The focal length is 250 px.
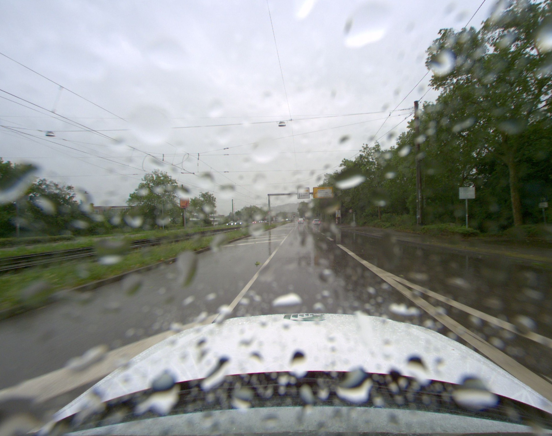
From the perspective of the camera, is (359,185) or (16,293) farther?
(359,185)

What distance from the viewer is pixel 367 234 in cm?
2214

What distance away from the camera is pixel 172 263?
9339 mm

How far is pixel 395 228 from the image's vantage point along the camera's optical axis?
25.5m

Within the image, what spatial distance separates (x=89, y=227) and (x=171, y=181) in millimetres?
18003

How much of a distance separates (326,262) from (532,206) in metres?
31.3

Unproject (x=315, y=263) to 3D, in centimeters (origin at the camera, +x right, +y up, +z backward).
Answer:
(740, -829, -4546)

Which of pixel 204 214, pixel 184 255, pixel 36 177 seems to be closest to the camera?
pixel 184 255

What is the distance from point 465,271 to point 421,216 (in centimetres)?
1634

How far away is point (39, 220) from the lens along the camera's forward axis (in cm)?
4361

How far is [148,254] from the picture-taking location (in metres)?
9.63

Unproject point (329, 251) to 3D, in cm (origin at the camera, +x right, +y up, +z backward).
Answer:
(1008, -606, -4531)

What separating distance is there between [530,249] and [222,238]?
15915 mm

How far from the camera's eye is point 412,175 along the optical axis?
3143cm

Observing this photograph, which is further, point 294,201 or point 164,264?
point 294,201

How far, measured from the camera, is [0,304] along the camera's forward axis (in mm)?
4642

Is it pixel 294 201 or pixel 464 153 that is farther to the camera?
pixel 294 201

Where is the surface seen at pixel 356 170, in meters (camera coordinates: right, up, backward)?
(11.11, 6.44, -33.33)

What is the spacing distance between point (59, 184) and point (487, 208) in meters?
62.2

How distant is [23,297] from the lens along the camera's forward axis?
15.9ft

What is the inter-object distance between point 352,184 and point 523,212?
24616mm

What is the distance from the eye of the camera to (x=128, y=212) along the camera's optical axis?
61.3 meters

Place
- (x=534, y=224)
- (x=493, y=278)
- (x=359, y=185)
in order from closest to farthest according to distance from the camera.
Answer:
(x=493, y=278) → (x=534, y=224) → (x=359, y=185)
